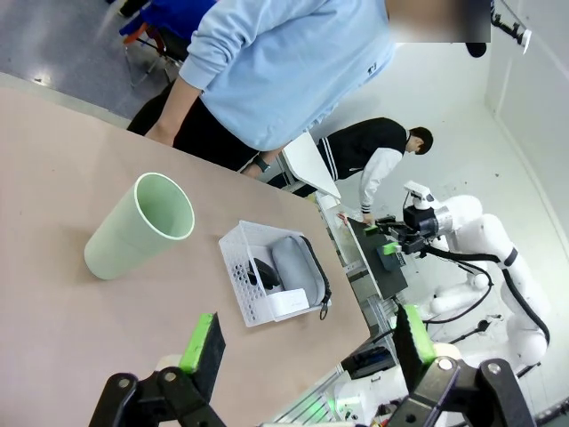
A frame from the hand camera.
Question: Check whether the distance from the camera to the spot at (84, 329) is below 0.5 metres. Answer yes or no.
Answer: Yes.

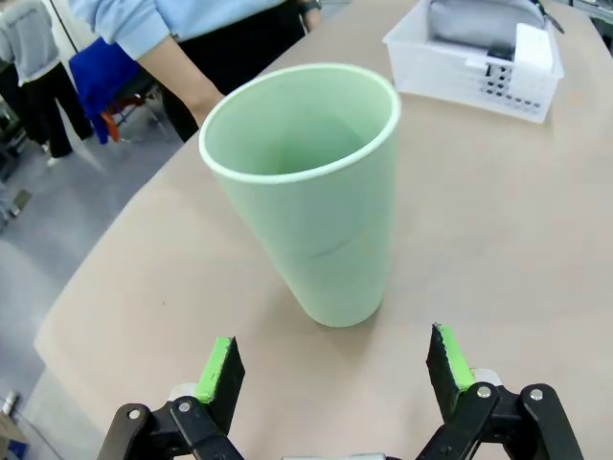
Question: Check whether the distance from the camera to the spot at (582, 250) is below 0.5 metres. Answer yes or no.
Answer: Yes.

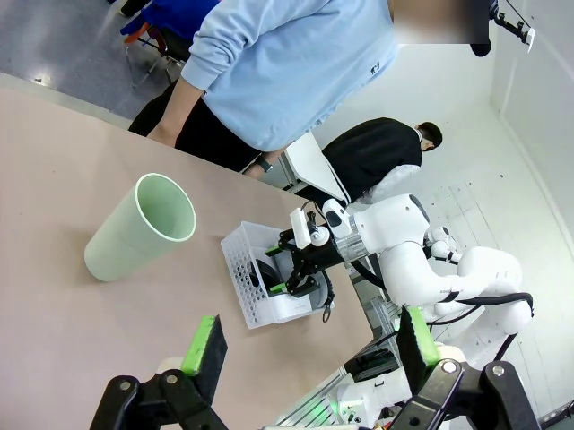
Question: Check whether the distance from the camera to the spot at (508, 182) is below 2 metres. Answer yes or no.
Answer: No.

